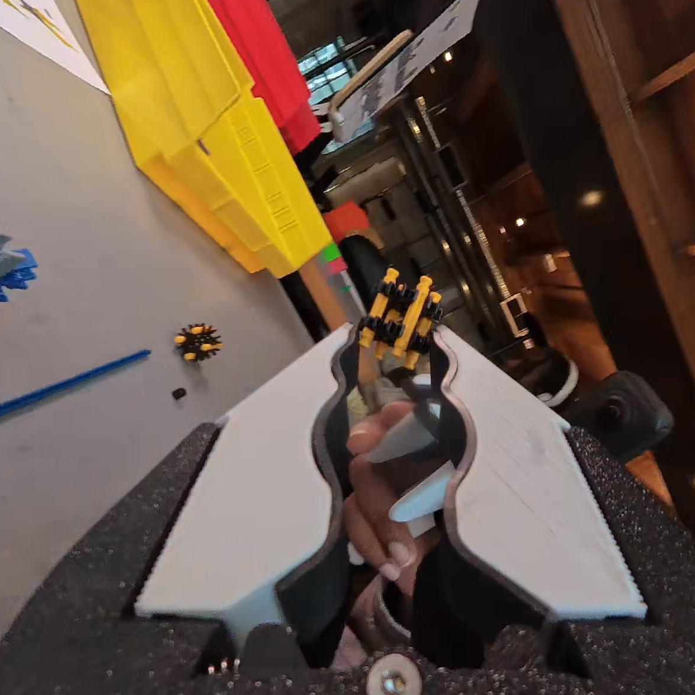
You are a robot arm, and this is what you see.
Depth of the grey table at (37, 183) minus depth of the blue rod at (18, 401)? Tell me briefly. The grey table at (37, 183) is farther by 9.4 centimeters.
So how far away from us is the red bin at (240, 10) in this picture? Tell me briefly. Its depth is about 69.1 centimeters.
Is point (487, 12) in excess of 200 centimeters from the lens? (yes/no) Yes
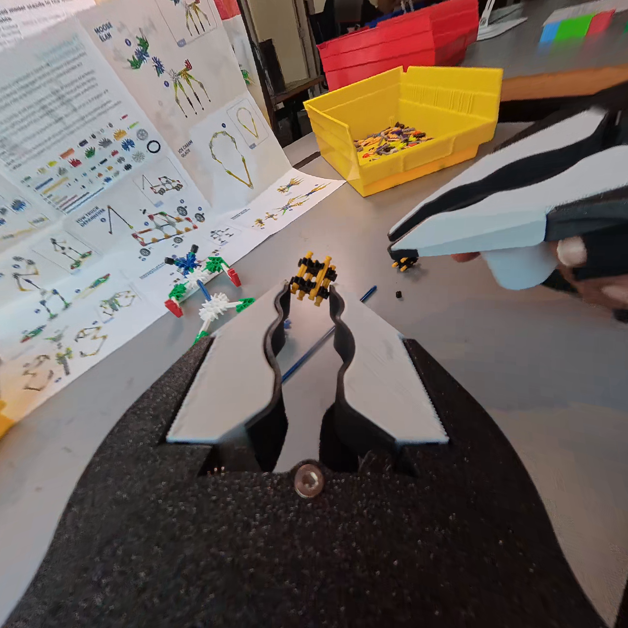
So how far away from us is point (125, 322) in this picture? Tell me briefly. Its depth is about 34.6 centimeters.
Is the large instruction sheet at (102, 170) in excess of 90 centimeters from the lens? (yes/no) No
